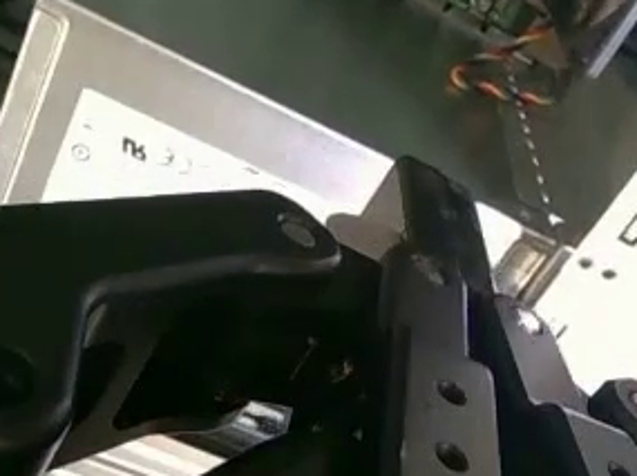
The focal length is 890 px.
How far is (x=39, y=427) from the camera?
7.0 centimetres

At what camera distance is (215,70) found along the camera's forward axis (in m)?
0.212

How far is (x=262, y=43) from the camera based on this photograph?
0.240 m

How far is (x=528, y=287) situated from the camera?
227 mm

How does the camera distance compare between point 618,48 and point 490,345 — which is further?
point 618,48

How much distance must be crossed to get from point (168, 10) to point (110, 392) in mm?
153

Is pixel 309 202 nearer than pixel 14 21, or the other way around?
pixel 309 202

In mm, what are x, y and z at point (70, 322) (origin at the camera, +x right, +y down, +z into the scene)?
(-22, 8, 81)

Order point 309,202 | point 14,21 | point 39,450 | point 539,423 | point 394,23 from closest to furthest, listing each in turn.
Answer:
point 39,450 → point 539,423 → point 309,202 → point 394,23 → point 14,21

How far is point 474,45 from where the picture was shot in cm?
33.6

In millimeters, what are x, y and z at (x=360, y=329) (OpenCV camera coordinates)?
(5, 11, 109)

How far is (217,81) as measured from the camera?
21.2 cm

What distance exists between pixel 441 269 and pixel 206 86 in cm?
11.1

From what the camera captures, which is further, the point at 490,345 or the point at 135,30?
the point at 135,30

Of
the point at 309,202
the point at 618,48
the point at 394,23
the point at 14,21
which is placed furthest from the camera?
the point at 14,21

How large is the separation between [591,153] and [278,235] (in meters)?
0.148

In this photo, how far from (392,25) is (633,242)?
138 mm

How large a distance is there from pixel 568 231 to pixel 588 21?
0.053 m

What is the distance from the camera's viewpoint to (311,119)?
217 mm

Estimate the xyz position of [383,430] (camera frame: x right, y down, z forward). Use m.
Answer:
(0.006, 0.018, 0.082)

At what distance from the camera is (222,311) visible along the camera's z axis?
0.103 m

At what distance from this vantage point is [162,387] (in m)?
0.104

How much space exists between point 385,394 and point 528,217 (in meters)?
0.150
